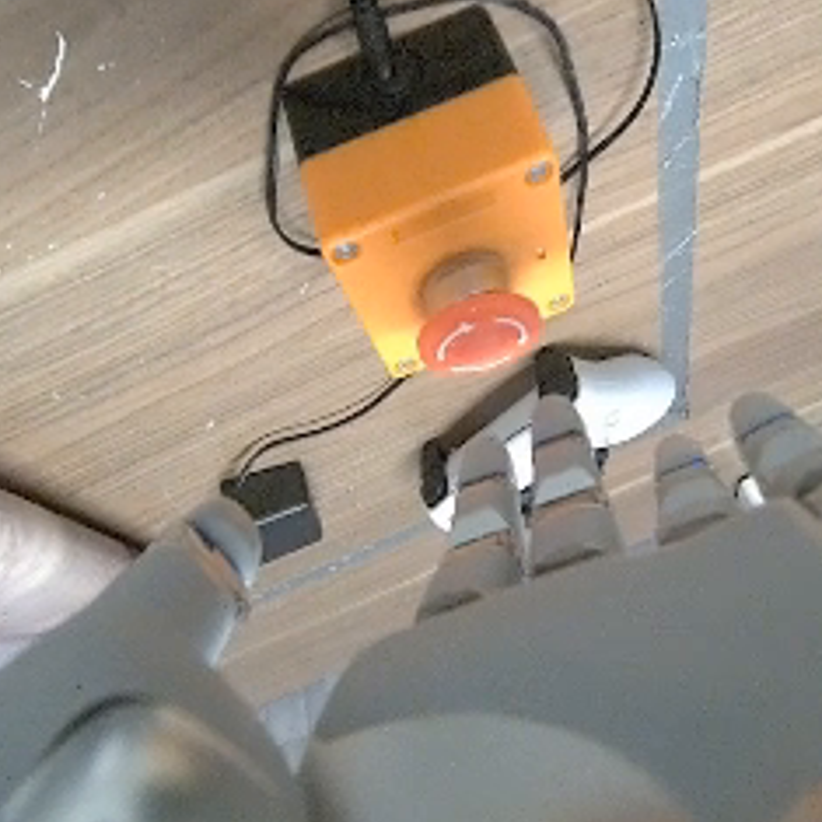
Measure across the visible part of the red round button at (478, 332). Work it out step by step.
Physical size ≈ 3.5 cm
Edge pixels: (422, 351), (535, 314)
Size in the image = √((535 − 422)² + (351 − 314)²) = 119 px
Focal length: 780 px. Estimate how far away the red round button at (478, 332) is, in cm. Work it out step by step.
Depth = focal length × physical size ÷ size in the image = 780 × 3.5 ÷ 119 = 22.9 cm
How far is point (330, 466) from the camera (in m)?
0.453
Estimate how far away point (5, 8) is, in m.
0.201
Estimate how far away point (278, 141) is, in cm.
26.1
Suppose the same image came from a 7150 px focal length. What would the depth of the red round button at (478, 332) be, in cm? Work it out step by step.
Depth = focal length × physical size ÷ size in the image = 7150 × 3.5 ÷ 119 = 210.3 cm
